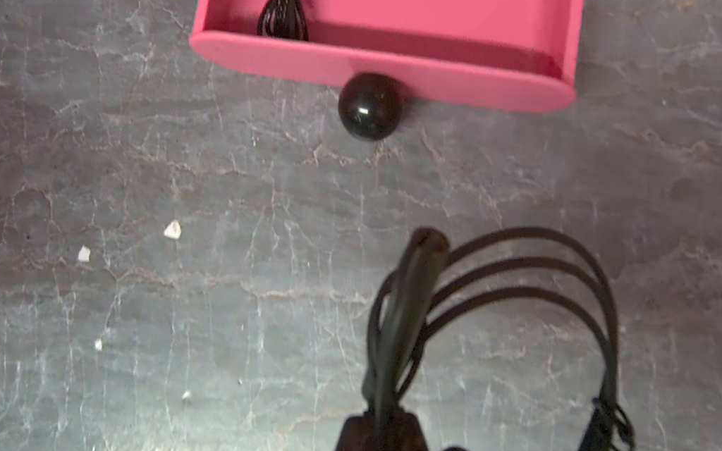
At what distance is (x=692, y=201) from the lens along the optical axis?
0.221 meters

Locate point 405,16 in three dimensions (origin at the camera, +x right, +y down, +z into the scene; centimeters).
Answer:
(2.3, -10.1, 23.6)

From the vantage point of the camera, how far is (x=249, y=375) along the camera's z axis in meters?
0.240

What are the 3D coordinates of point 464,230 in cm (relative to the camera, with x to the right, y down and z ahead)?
(5.1, 0.1, 23.3)

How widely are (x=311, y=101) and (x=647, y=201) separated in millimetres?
173

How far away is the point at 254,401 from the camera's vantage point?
23.9cm

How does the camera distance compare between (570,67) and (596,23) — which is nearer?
(570,67)

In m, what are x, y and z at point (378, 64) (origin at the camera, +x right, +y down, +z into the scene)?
(0.008, -0.066, 0.202)

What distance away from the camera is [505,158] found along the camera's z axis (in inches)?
9.21

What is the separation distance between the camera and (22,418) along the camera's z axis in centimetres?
25.1

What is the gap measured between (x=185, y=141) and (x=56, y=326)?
0.355ft

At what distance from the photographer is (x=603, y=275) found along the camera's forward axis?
0.734 ft

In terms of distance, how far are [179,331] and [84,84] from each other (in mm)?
138

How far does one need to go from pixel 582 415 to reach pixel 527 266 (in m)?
0.065

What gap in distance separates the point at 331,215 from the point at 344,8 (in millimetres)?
101

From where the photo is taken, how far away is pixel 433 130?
0.239 metres

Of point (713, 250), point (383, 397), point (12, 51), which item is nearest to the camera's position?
point (383, 397)

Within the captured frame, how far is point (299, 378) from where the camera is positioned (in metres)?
0.237

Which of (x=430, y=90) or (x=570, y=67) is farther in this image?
(x=430, y=90)

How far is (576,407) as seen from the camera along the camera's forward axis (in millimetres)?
222

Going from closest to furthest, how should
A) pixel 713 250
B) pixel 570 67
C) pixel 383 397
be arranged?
pixel 383 397 < pixel 570 67 < pixel 713 250

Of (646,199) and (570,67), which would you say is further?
(646,199)

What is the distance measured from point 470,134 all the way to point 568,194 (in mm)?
54
